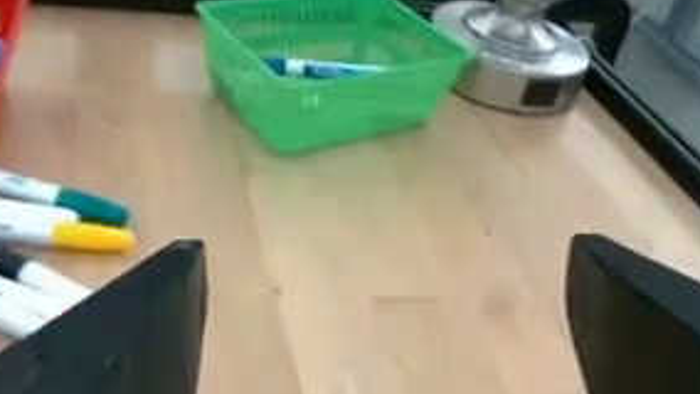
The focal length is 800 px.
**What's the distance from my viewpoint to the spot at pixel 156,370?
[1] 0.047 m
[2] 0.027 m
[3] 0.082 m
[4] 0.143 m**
3

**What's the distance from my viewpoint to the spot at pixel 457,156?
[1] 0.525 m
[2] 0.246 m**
1

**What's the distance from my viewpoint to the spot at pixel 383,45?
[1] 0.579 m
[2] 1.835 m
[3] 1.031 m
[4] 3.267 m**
1

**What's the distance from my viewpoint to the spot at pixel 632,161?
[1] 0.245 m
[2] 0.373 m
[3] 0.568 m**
3

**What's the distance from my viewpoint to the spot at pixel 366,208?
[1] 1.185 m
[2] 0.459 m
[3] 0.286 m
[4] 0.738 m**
2

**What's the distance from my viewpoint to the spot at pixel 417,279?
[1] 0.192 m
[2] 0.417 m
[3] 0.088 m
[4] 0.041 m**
2

